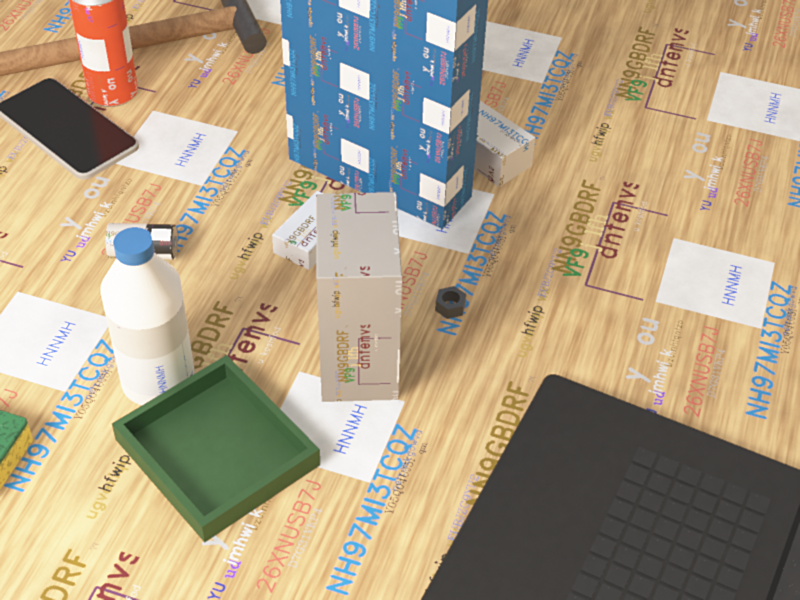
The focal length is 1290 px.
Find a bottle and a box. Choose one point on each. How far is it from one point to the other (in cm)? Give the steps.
Bottle: at (146, 318), depth ≈ 101.2 cm
Box: at (358, 296), depth ≈ 100.4 cm
Offset in the image plane ≈ 16.7 cm
Depth offset = 101.2 - 100.4 = 0.8 cm
Distance = sqrt(offset in the image plane^2 + depth offset^2) = sqrt(16.7^2 + 0.8^2) = 16.7 cm
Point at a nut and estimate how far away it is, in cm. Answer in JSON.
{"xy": [450, 308], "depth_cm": 115.8}
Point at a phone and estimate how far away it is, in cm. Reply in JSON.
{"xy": [67, 128], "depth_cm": 132.2}
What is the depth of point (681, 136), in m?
1.35
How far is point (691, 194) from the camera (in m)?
1.29
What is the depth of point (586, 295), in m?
1.19
